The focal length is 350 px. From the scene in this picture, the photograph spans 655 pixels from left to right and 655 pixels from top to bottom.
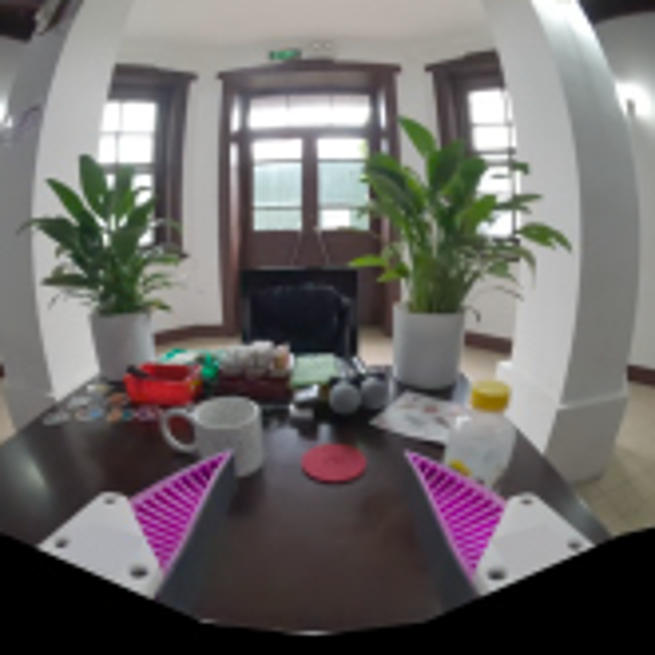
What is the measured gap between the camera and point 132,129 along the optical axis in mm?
2773

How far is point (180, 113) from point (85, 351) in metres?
2.865

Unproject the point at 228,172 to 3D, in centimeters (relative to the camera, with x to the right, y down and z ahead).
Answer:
(-99.8, -157.0, 318.0)

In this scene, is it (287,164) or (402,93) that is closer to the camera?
(402,93)

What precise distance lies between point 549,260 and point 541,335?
0.308 m

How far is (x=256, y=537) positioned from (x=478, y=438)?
0.807 ft

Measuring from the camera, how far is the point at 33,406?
1125 mm

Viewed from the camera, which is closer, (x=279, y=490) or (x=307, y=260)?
(x=279, y=490)

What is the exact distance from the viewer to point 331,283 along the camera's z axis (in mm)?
1261

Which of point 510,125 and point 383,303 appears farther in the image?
point 383,303

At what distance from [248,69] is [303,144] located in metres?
1.088

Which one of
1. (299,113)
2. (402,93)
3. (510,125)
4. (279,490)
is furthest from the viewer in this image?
(299,113)

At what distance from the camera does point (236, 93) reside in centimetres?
299.6

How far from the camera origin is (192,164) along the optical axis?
3158mm

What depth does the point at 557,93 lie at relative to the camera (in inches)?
31.36

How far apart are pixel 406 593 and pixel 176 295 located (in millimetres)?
3663

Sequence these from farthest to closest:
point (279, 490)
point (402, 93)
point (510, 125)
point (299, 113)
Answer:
1. point (299, 113)
2. point (402, 93)
3. point (510, 125)
4. point (279, 490)

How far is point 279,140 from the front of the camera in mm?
3429

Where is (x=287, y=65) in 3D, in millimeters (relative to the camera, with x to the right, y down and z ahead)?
(-386, -2721, 2832)

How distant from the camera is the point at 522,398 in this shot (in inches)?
52.43

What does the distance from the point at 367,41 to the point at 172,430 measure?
4.011 m

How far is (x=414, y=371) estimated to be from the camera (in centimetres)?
69.9

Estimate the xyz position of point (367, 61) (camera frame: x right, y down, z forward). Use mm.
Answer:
(452, -2803, 2852)
